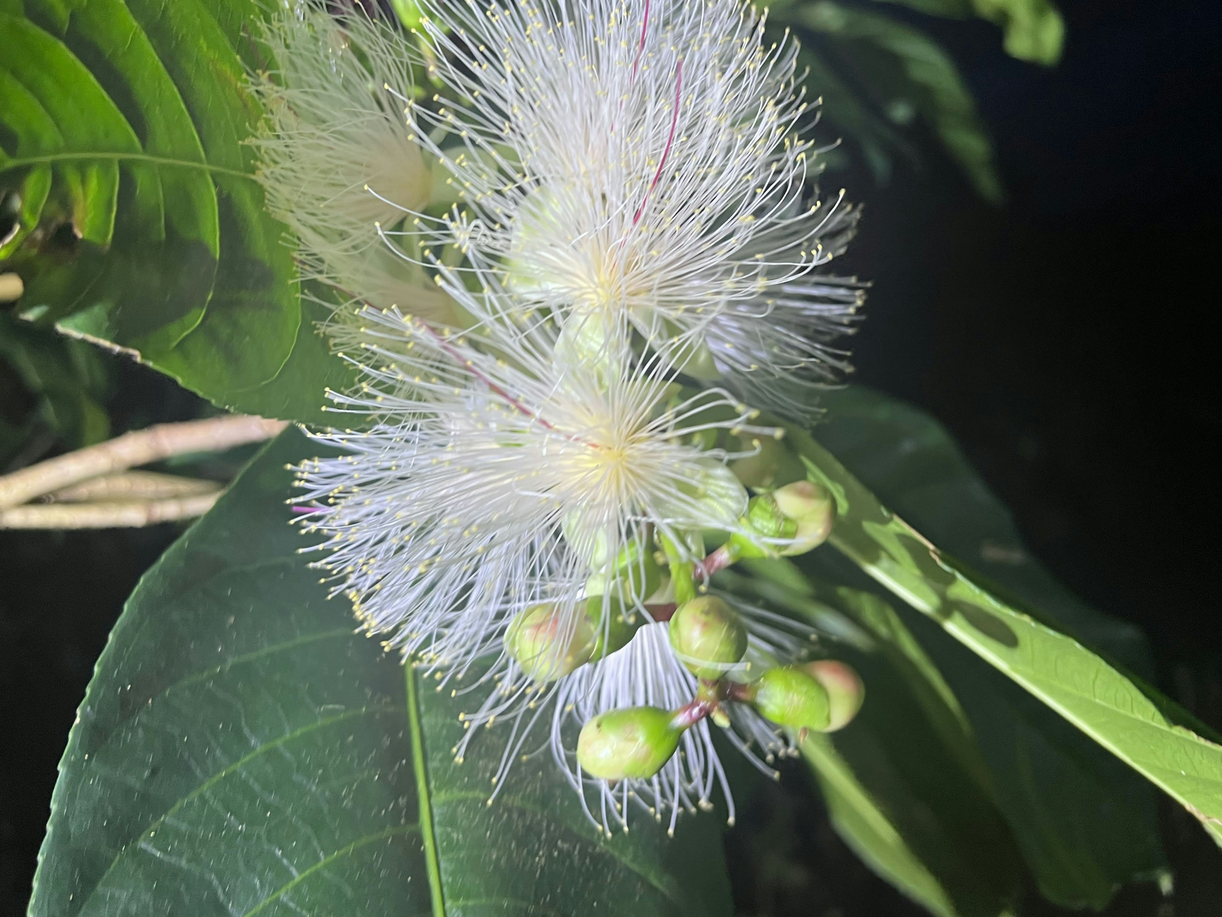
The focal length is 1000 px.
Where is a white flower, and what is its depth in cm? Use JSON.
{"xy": [502, 478], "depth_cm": 12.7}
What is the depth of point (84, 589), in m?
0.163
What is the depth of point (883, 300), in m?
0.189
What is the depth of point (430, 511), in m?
0.128
